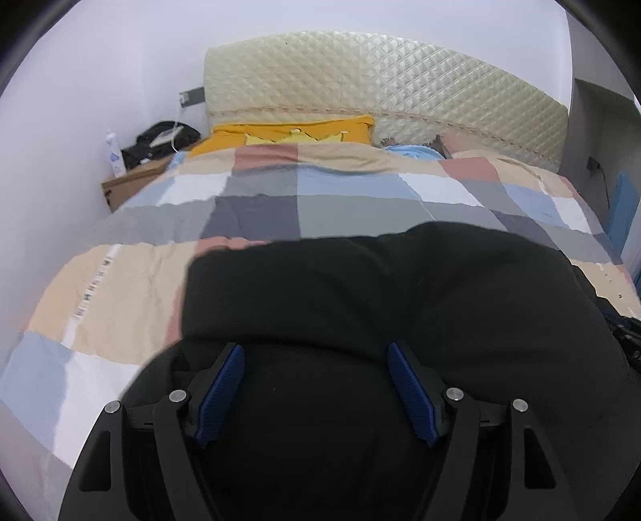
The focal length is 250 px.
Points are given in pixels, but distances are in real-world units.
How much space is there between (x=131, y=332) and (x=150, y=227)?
266mm

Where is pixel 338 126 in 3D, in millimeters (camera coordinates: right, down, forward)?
(70, -517, 712)

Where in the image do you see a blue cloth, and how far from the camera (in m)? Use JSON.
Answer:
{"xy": [412, 152], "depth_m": 0.721}

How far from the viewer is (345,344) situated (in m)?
0.119

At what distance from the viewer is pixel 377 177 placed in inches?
21.95

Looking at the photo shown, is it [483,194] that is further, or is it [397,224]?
[483,194]

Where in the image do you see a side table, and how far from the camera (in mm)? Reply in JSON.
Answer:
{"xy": [132, 180], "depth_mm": 726}

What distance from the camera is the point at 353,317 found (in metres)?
0.127

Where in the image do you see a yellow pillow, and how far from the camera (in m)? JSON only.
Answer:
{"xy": [289, 131], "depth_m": 0.701}

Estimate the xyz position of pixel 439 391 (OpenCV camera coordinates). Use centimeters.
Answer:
(4.4, 4.1, 7.5)

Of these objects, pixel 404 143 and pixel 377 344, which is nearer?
pixel 377 344

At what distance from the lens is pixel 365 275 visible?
0.456ft

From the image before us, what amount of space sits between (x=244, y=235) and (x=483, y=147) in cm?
93.9

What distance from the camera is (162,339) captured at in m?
0.228

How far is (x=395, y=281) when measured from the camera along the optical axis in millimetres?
138

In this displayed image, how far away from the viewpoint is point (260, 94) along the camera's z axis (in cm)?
75.6

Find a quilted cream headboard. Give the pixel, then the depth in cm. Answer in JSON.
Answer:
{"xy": [379, 91], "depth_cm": 71.7}

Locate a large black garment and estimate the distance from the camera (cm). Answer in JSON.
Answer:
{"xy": [379, 305], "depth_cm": 13.1}

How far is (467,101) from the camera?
0.658 meters

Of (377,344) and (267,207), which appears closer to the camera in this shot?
(377,344)

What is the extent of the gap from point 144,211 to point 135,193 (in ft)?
1.621

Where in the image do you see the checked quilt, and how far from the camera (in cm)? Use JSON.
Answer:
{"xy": [261, 209], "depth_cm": 44.3}

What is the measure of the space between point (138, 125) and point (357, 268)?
146.9cm
